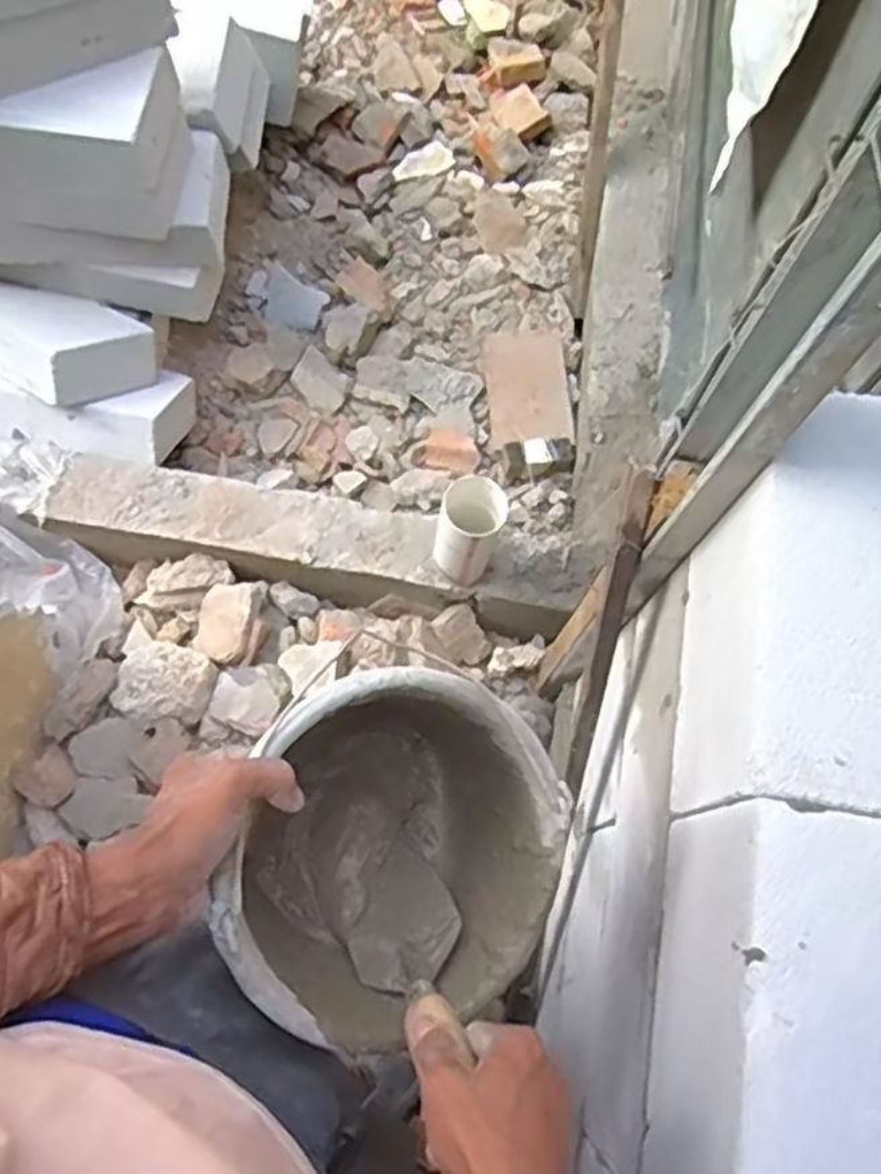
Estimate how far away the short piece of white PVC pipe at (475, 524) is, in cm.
137.2
